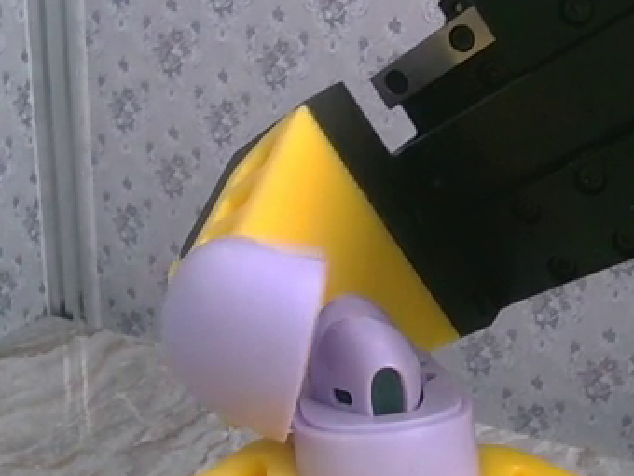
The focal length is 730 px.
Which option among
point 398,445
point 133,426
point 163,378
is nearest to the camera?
point 398,445

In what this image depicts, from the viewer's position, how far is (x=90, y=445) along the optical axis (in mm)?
619

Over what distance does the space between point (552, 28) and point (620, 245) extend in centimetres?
4.6

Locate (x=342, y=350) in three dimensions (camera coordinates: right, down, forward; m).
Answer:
(0.003, 0.012, 0.081)

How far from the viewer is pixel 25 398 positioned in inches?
26.71

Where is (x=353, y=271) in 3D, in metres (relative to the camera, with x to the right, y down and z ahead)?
(0.007, 0.006, 0.136)

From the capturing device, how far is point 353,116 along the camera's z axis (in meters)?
0.154

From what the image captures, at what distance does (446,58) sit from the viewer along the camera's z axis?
156 millimetres

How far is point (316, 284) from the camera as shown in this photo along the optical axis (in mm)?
76

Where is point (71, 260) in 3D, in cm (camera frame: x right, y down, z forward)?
(-27.7, 2.5, 85.9)

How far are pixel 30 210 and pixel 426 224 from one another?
0.741 m

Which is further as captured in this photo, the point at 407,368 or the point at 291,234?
the point at 291,234

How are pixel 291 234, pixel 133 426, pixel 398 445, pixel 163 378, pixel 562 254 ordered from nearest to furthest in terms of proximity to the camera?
pixel 398 445, pixel 291 234, pixel 562 254, pixel 133 426, pixel 163 378

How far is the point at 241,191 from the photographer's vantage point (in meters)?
0.137

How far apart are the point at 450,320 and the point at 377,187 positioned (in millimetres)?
32

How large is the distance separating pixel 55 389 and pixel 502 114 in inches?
25.07

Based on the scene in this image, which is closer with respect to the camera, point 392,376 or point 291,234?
point 392,376

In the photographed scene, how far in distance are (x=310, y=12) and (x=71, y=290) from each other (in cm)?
43.0

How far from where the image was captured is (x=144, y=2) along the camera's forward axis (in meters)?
0.747

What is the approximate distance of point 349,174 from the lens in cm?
14.7

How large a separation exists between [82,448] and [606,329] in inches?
18.42

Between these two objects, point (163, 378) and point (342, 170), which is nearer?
point (342, 170)

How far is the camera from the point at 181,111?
76.8 cm
